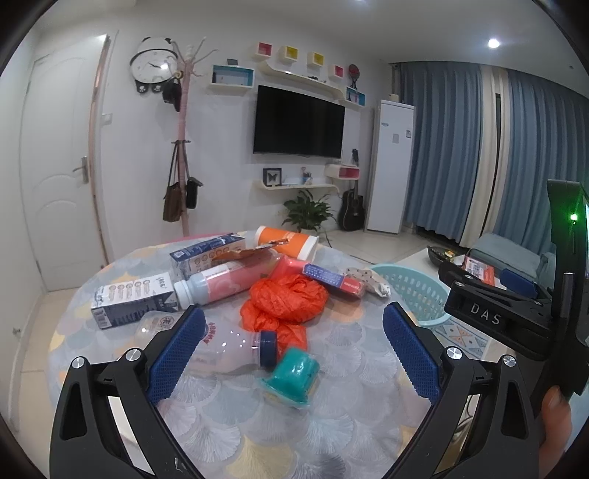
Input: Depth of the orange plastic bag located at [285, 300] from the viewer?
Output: 27.2cm
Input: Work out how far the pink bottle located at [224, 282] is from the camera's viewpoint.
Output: 30.4cm
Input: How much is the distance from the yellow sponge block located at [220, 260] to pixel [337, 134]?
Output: Not in view
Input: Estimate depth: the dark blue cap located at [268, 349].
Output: 20.4cm
